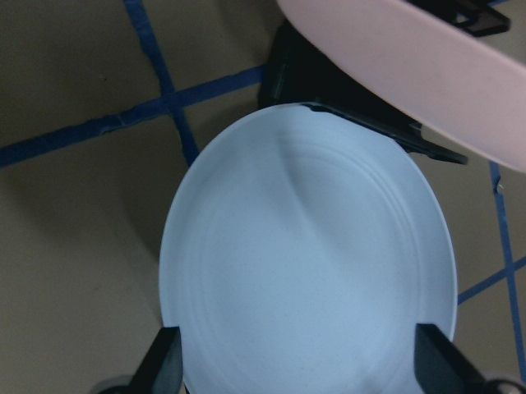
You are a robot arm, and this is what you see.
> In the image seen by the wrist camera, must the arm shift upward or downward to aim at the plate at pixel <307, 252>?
Up.
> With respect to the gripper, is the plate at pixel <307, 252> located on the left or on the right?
Right.
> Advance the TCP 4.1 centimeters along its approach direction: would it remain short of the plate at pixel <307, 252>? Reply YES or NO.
YES.
